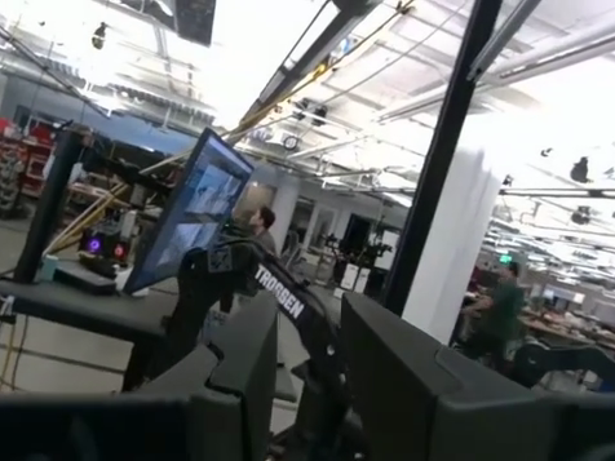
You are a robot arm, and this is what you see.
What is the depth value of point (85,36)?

15.2 ft

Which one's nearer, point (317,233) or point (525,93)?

point (525,93)

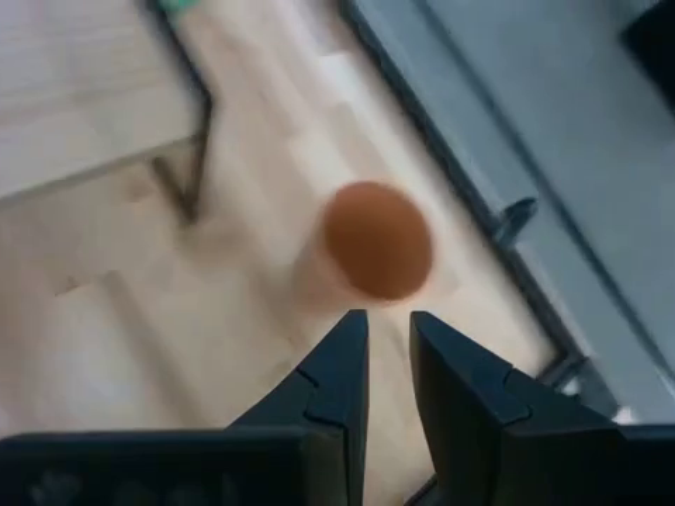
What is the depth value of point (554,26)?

7.2 ft

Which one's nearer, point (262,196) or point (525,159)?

point (262,196)

